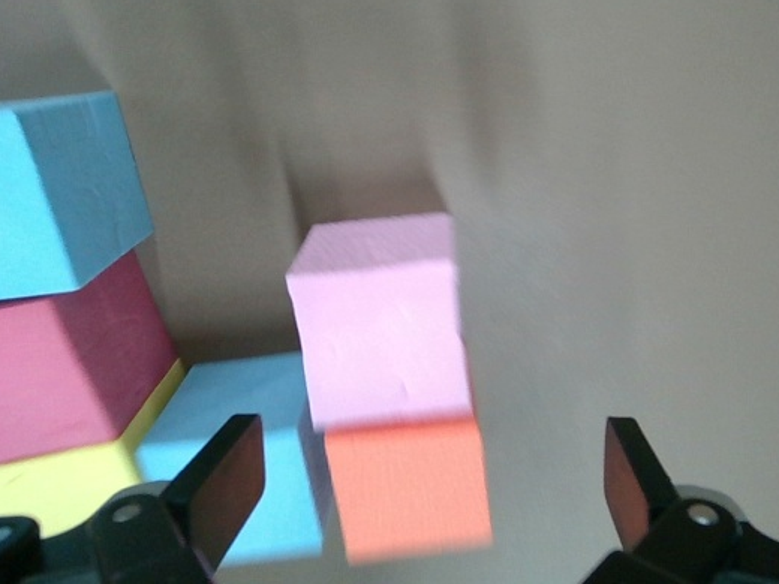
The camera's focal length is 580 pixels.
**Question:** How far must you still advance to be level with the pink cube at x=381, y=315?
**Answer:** 3.0 centimetres

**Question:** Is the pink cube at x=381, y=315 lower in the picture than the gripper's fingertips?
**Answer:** no

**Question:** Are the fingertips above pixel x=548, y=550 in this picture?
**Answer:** yes

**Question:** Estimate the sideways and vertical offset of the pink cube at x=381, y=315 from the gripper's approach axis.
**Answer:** 1.9 centimetres to the left / 3.2 centimetres up

